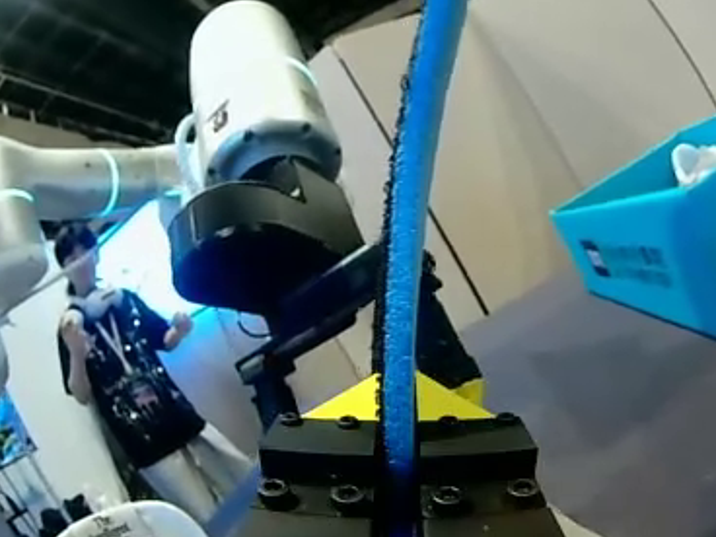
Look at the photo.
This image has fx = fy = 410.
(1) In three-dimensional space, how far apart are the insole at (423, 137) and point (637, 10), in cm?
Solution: 205.4
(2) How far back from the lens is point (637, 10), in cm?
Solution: 125.8
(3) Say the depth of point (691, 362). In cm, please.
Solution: 25.4
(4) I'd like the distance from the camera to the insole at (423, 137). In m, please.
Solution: 0.072
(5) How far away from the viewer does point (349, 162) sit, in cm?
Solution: 169.5
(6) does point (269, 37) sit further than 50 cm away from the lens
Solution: No.
